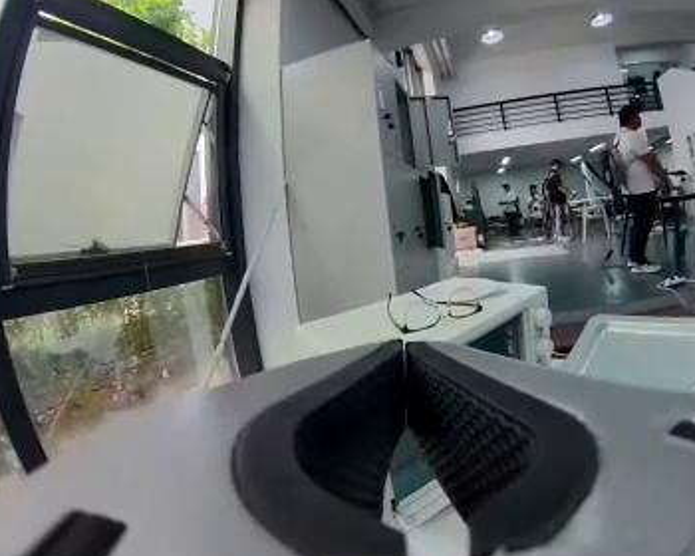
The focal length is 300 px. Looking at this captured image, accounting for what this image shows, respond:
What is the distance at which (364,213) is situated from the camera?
3.403 feet

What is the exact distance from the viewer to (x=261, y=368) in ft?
4.631

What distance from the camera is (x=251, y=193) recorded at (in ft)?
4.075

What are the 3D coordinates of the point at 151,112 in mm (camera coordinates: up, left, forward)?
(607, 817, 999)

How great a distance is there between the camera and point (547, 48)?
339.9 centimetres

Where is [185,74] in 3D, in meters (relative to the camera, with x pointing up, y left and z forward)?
(0.796, 0.718, 1.011)

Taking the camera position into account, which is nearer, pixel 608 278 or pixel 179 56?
pixel 179 56

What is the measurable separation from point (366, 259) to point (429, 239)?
63.5 centimetres

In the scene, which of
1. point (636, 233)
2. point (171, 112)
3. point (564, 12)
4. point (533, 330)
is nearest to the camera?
point (533, 330)

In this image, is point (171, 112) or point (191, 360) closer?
point (171, 112)

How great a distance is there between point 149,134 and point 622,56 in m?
6.519

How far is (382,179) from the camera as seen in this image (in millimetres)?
981

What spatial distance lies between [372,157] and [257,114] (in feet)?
1.931

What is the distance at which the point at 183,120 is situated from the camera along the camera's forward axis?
3.755 feet

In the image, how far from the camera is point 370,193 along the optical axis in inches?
39.81

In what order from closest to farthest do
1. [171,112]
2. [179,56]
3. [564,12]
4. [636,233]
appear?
[179,56]
[171,112]
[564,12]
[636,233]

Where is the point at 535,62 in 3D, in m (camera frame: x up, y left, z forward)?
(3.565, -3.176, 3.565)

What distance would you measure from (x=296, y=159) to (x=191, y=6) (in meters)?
0.953

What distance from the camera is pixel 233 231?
127.2cm

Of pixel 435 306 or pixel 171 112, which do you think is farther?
pixel 171 112

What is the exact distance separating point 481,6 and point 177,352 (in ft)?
9.437

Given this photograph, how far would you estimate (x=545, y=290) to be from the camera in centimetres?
51.1

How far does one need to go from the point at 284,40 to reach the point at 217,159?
24.38 inches
